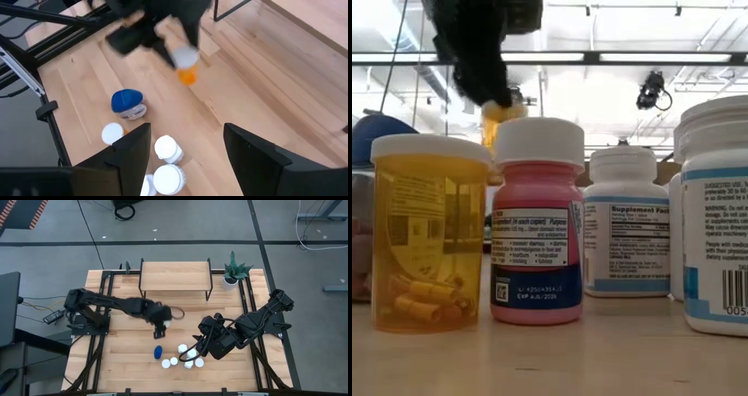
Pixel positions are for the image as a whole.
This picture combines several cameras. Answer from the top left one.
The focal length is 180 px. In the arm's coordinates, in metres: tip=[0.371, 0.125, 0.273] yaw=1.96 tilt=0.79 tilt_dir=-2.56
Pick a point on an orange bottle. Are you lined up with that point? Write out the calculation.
Orange bottle: pixel (186, 66)
Going straight down, the gripper lands at: (203, 163)
Offset right in the picture ~ -0.014 m
Offset up in the picture ~ 0.138 m
Picture right, in the arm's axes = (cos(yaw), sin(yaw)) = (cos(1.96), sin(1.96)) = (-0.379, 0.925)
Picture up, in the arm's axes = (-sin(yaw), cos(yaw)) = (-0.925, -0.379)
Move = offset right * picture right + offset up * picture up = -0.014 * (-0.379, 0.925) + 0.138 * (-0.925, -0.379) = (-0.122, -0.065) m
Goal = tip + move = (0.371, 0.125) + (-0.122, -0.065) = (0.249, 0.060) m
Distance to move = sqrt((-0.122)**2 + (-0.065)**2) = 0.138 m
Lined up (within 0.02 m)? 0.138 >= 0.02, so no
